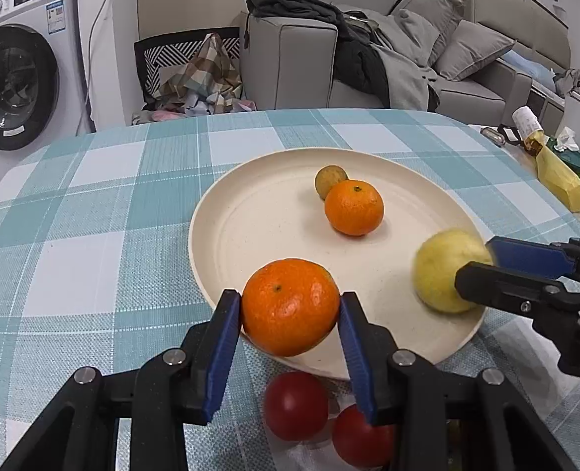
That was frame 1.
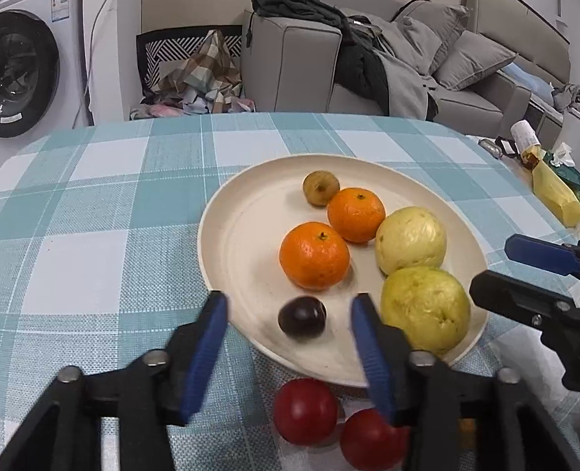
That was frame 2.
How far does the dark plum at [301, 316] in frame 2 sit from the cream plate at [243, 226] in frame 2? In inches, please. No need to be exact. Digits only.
3
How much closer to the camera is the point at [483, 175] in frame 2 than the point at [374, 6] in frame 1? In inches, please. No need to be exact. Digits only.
33
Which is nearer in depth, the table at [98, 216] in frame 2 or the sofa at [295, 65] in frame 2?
table
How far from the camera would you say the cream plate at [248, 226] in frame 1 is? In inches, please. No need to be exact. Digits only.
8
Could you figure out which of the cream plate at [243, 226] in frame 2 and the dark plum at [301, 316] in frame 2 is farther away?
cream plate
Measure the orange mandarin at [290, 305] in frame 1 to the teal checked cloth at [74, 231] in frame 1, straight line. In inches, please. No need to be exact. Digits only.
8
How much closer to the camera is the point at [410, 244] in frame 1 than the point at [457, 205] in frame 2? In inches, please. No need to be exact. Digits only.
3
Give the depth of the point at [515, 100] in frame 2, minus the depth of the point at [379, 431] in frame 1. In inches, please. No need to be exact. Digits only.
37
